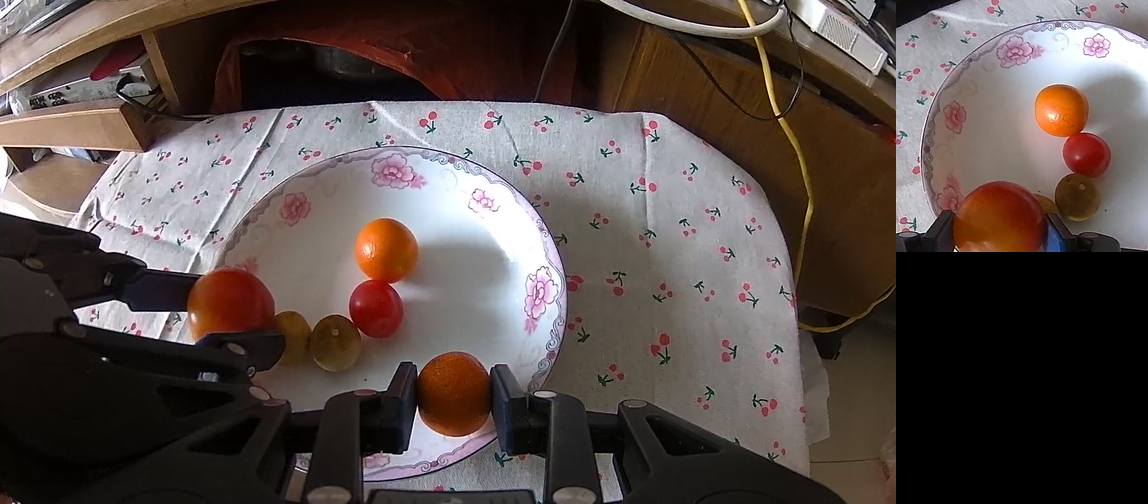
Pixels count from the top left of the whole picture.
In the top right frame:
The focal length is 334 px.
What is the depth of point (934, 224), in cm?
12.7
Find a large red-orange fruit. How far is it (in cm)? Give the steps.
Position in the image: (1000, 226)
Edges: (956, 215), (1043, 239)
Apparent size = √((1043 - 956)² + (239 - 215)²) = 90 px
True size ≈ 3.8 cm
Distance from the camera = focal length × true size / apparent size = 334 × 3.8 / 90 = 14.1 cm
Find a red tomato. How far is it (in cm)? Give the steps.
Position in the image: (1086, 154)
Edges: (1062, 147), (1110, 161)
Apparent size = √((1110 - 1062)² + (161 - 147)²) = 50 px
True size ≈ 3.0 cm
Distance from the camera = focal length × true size / apparent size = 334 × 3.0 / 50 = 20.0 cm
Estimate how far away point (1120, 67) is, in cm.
22.4
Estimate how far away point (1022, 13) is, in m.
0.271
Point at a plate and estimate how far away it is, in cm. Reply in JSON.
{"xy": [1101, 39], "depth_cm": 22.3}
